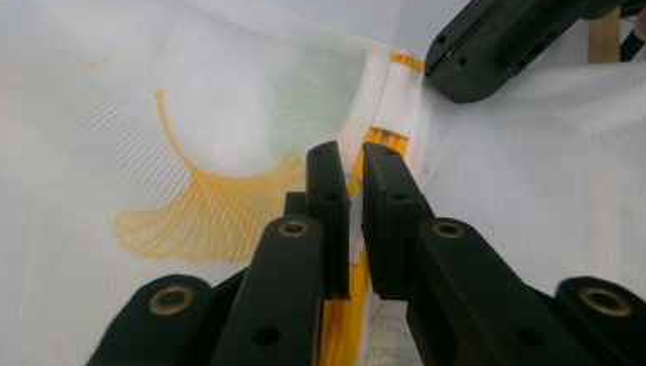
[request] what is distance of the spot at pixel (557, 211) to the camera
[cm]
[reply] around 11.5 cm
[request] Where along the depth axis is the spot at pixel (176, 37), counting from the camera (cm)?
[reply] around 11.8 cm
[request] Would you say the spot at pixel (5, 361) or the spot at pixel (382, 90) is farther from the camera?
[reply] the spot at pixel (382, 90)
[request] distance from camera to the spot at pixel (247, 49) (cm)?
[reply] around 12.0 cm
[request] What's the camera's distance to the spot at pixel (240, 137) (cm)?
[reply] around 11.0 cm
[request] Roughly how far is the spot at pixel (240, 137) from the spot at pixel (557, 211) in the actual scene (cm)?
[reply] around 10.2 cm
